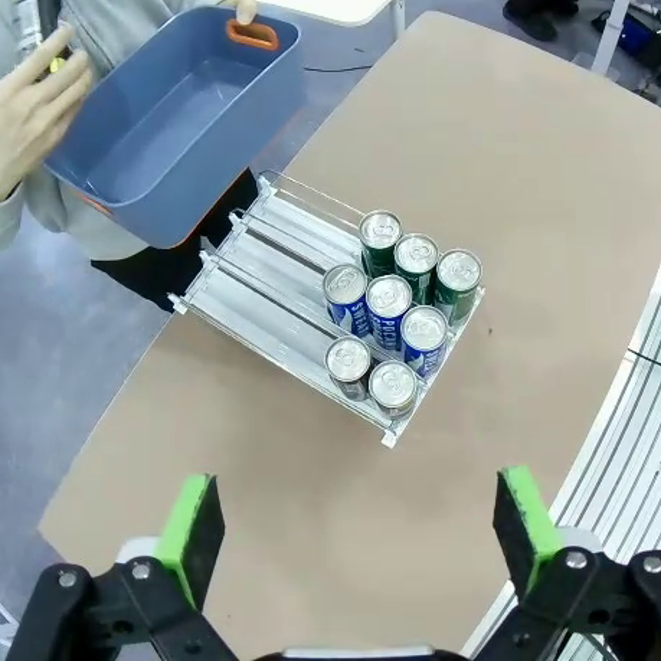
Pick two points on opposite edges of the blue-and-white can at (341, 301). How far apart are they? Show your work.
Physical size ≈ 4.2 cm
Opposite edges: (327, 303), (364, 300)
Apparent size = √((364 − 327)² + (303 − 300)²) = 37 px
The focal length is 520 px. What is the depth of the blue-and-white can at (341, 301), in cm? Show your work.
Distance from the camera = focal length × physical size ÷ apparent size = 520 × 4.2 ÷ 37 = 59.0 cm
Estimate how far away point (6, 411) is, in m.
1.644
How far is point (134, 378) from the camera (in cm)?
71.6
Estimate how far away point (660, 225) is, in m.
0.729
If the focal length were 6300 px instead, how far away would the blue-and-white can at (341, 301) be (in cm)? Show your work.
Distance from the camera = focal length × physical size ÷ apparent size = 6300 × 4.2 ÷ 37 = 715.1 cm
